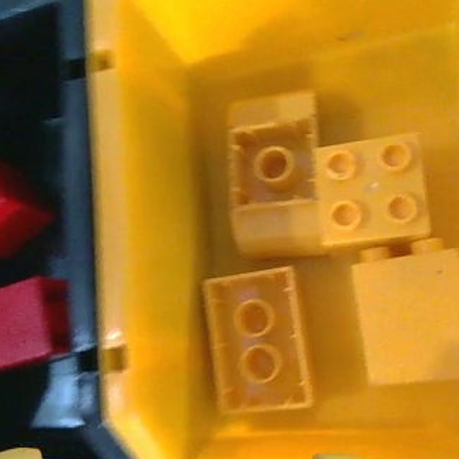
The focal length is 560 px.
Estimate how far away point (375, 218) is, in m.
0.170
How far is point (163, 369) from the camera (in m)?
0.170
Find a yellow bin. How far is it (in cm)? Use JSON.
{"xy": [416, 23], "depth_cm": 20.3}
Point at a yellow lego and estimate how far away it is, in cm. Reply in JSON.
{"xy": [257, 338], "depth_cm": 19.7}
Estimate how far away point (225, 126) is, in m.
0.231
